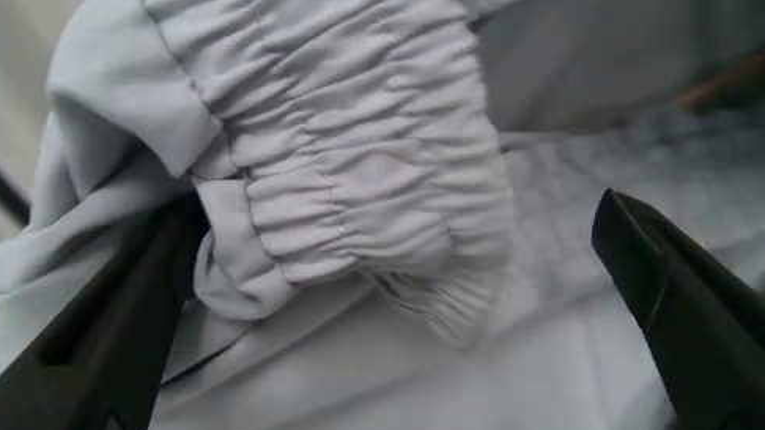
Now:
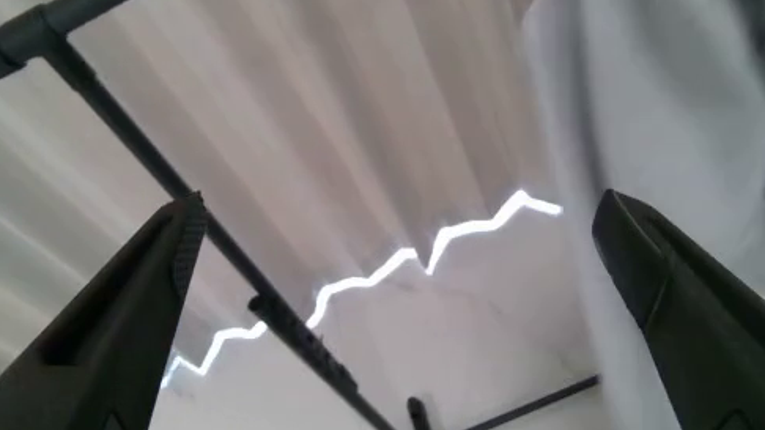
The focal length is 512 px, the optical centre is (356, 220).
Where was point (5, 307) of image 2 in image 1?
out of view
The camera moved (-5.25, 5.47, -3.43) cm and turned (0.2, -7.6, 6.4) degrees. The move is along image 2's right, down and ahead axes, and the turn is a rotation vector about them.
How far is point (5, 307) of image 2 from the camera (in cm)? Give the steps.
Match in image 1: out of view, so can't triangulate
Estimated depth ≈ 129.2 cm
